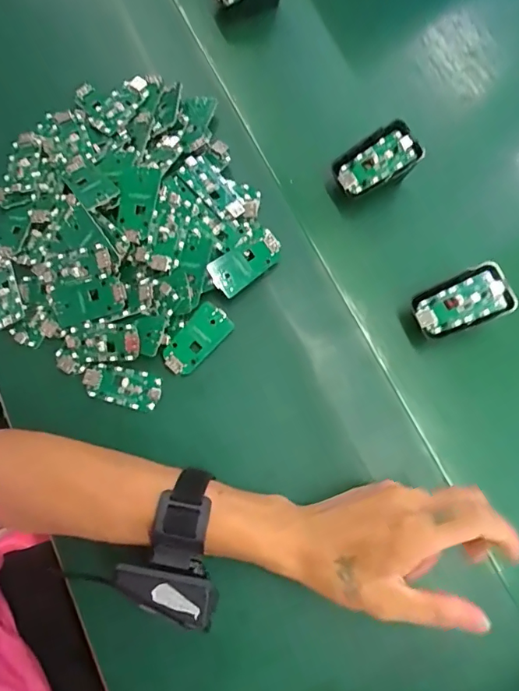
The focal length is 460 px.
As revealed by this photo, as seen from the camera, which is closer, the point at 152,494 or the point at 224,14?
the point at 152,494

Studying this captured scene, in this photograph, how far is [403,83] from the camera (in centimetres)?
71.5

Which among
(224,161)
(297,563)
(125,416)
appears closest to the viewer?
(297,563)

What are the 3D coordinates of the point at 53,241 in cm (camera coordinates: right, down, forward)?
(-17.9, -8.9, 39.1)

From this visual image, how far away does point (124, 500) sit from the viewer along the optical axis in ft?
0.97

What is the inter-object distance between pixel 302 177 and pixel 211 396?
1.615 feet

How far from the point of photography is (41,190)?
1.325 ft

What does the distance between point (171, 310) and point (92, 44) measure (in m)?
0.31

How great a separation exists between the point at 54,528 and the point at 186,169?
302 mm

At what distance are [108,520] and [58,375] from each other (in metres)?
0.14

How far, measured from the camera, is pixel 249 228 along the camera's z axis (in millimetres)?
401

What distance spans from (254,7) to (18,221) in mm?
320

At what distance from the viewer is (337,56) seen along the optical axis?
0.60m

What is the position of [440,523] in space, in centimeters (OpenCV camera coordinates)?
(10.2, 10.2, 26.5)

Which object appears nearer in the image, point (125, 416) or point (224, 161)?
point (125, 416)

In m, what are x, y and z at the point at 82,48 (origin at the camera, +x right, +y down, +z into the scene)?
(-0.179, -0.298, 0.470)

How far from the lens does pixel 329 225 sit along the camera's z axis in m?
0.87

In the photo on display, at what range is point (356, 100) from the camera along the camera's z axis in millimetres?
673

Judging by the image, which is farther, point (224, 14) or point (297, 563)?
point (224, 14)

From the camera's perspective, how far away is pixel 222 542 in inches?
11.79

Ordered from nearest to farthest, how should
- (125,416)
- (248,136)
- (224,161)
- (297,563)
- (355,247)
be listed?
1. (297,563)
2. (125,416)
3. (224,161)
4. (248,136)
5. (355,247)

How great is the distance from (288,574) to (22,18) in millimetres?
508

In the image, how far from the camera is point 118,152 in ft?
1.33
